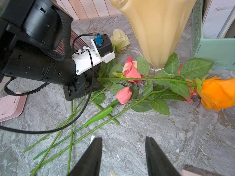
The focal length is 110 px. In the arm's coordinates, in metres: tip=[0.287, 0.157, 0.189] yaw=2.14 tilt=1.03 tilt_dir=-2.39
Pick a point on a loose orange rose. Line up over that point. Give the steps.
Loose orange rose: pixel (219, 93)
Spot straight below the gripper: (148, 147)
Offset right in the picture ~ 0.147 m
Offset up in the picture ~ 0.081 m
Picture right, in the arm's axes = (cos(yaw), sin(yaw)) = (cos(2.14), sin(2.14)) = (-0.539, 0.842)
Picture up, in the arm's axes = (-sin(yaw), cos(yaw)) = (-0.842, -0.539)
Move = offset right * picture right + offset up * picture up = 0.147 * (-0.539, 0.842) + 0.081 * (-0.842, -0.539) = (-0.147, 0.080) m
Goal = tip + move = (0.287, 0.157) + (-0.147, 0.080) = (0.140, 0.237) m
Distance to move = sqrt((-0.147)**2 + 0.080**2) = 0.167 m
Lined up before the move (within 0.02 m)? 0.167 >= 0.02, so no
